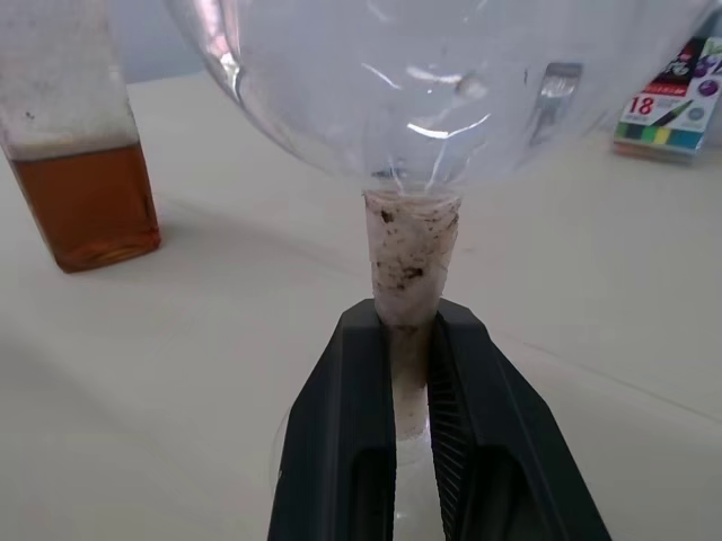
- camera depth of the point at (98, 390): 15 centimeters
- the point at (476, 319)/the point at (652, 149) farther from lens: the point at (652, 149)
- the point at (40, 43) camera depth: 18 centimeters
